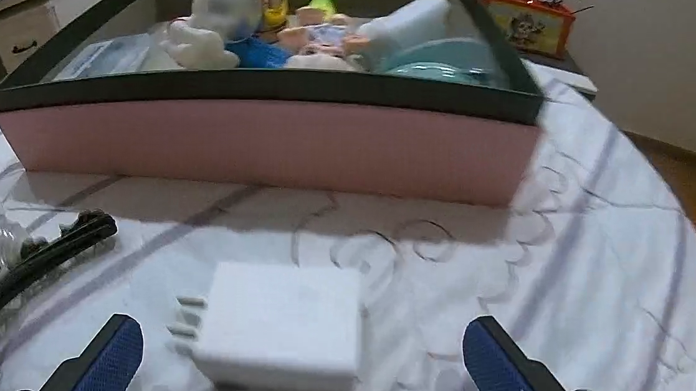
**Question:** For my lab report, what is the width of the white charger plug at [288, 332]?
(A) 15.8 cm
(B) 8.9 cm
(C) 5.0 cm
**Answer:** C

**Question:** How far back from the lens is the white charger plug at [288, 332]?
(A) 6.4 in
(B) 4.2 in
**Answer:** B

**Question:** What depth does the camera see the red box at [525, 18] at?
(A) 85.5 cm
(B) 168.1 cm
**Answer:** A

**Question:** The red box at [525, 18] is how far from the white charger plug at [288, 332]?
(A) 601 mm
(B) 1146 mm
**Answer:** B

